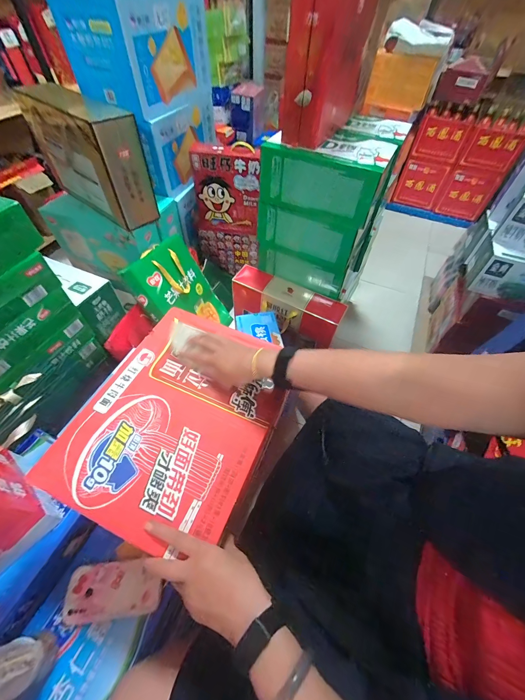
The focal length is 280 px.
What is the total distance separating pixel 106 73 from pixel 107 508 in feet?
3.696

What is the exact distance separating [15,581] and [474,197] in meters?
2.630

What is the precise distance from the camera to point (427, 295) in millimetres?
1679

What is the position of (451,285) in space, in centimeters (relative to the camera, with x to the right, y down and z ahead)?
(86.1, -29.2, 127.6)

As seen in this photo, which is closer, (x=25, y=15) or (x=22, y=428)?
(x=22, y=428)

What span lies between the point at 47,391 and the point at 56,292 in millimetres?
243

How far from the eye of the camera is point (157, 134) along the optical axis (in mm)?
924

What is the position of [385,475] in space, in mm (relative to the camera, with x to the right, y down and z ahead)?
(217, 221, 495)

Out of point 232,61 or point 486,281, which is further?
point 232,61

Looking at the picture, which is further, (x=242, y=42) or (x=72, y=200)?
(x=242, y=42)

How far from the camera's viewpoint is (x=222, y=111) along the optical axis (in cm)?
191.4

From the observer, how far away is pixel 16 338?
2.084 feet

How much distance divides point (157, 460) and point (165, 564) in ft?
0.443

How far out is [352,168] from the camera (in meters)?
0.706

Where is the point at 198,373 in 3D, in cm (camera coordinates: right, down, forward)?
(-12.1, 4.5, 52.9)

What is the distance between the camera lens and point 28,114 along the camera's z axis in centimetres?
90.6

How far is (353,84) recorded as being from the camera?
849mm

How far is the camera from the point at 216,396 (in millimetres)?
506

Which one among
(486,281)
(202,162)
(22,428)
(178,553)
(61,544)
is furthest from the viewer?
(202,162)

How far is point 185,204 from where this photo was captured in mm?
1113

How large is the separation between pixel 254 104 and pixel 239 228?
1.217m

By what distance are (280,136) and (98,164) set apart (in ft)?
1.676

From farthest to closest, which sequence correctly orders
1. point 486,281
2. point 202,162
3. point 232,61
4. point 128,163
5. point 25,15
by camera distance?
point 232,61, point 25,15, point 202,162, point 486,281, point 128,163
